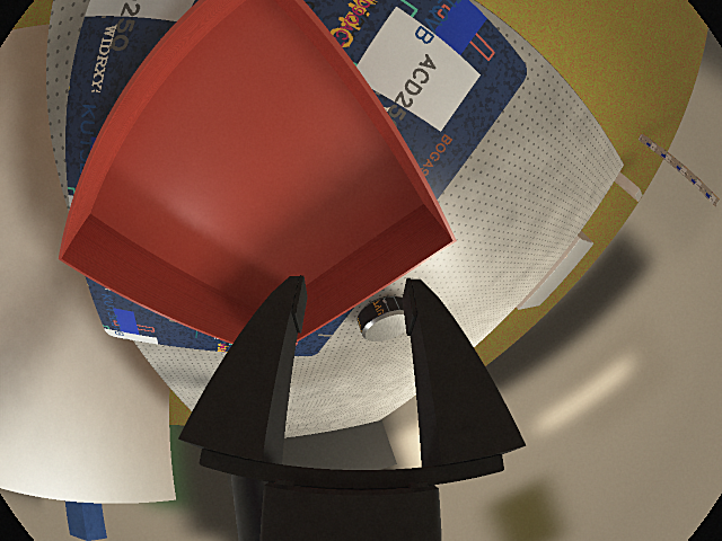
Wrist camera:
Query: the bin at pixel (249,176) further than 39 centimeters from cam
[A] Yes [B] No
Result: B
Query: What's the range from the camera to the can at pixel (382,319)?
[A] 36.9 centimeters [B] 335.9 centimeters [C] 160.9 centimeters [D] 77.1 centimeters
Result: A
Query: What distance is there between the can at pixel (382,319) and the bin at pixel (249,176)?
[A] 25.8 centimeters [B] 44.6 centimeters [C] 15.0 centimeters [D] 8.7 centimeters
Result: A
